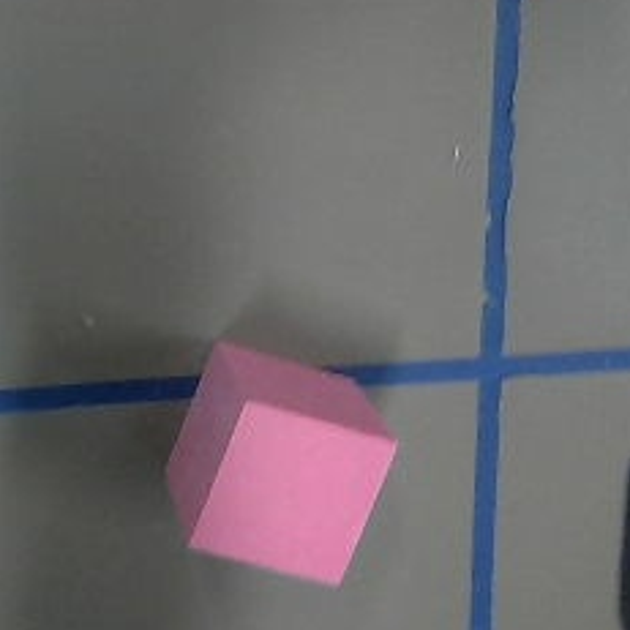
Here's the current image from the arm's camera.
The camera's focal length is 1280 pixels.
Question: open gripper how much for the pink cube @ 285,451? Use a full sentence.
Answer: A gripper closing on the pink cube @ 285,451 needs an opening of about 7.8 centimeters.

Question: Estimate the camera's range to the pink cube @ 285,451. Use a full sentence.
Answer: Measured from the camera, the pink cube @ 285,451 is 44.2 centimeters away.

